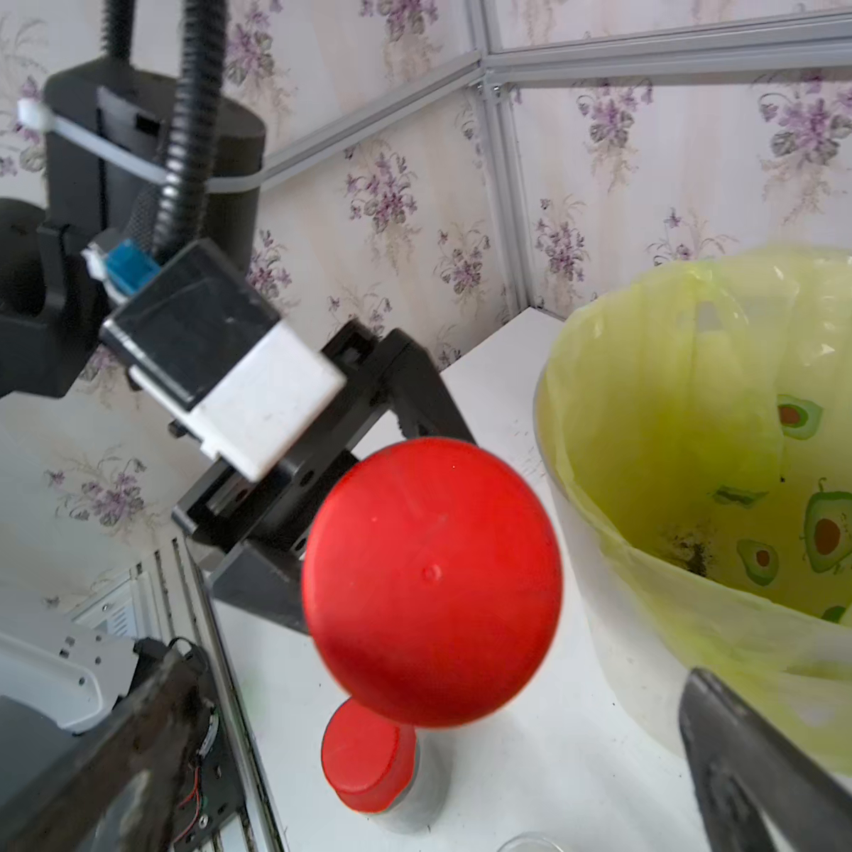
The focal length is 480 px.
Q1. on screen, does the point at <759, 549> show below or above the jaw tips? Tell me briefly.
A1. In the picture, the point at <759, 549> is above the jaw tips.

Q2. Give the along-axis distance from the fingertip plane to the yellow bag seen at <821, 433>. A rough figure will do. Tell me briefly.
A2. 10 in along the approach axis.

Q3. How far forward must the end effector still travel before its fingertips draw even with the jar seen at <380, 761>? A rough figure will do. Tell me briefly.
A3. Approx. 6 in.

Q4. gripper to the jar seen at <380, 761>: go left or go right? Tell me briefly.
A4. Should be left.

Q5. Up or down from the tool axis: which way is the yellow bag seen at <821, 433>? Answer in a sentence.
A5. In gripper coordinates, the vertical direction toward the yellow bag seen at <821, 433> is down.

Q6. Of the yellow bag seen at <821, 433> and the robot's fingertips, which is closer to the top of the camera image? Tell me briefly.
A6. The yellow bag seen at <821, 433> is nearer the top of the camera image than the robot's fingertips.

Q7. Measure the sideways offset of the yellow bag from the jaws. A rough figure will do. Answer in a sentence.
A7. It's 12 in right.

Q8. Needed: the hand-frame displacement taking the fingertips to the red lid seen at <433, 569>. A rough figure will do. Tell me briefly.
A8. 0 in left, 0 in up and 1 in forward, gripper frame.

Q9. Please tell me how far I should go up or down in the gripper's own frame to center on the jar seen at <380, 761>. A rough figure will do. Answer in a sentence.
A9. The up/down offset of the jar seen at <380, 761> from the tool axis, in the end effector's frame, is 11 in down.

